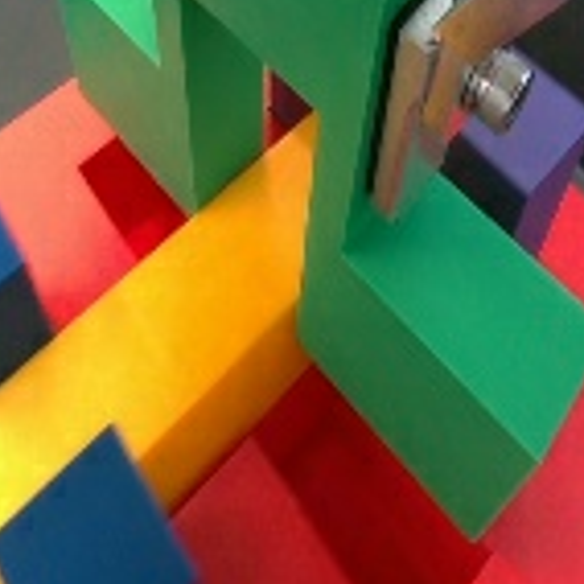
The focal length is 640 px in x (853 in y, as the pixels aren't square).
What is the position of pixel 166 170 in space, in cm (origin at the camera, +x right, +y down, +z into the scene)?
(-3.8, -2.8, 19.0)

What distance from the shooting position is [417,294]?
0.457 feet

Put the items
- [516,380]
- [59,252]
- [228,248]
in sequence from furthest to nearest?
[59,252] > [228,248] > [516,380]

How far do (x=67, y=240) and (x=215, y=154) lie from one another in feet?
0.226

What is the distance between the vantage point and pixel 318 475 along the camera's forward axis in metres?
0.241

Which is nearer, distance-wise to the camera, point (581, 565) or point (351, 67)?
point (351, 67)

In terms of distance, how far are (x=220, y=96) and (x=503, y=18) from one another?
88 mm

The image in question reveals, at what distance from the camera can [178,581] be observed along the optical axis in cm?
12.1

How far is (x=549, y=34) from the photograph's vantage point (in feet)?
0.970

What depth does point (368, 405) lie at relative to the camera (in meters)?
0.169

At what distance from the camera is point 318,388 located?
24.8 centimetres

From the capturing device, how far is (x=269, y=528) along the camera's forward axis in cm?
18.2

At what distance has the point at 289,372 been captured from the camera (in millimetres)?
203

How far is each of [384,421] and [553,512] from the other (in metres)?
0.056

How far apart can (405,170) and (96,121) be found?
157mm

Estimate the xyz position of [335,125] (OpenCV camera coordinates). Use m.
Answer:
(0.008, -0.024, 0.120)

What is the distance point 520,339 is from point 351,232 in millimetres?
38

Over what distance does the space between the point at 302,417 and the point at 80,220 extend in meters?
0.098

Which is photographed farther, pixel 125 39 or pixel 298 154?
pixel 298 154

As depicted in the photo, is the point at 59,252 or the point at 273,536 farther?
the point at 59,252

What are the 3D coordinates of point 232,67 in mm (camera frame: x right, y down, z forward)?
(-16, -45, 166)

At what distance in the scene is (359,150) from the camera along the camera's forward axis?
119 mm

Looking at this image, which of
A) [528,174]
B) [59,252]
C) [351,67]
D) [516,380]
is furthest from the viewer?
[59,252]
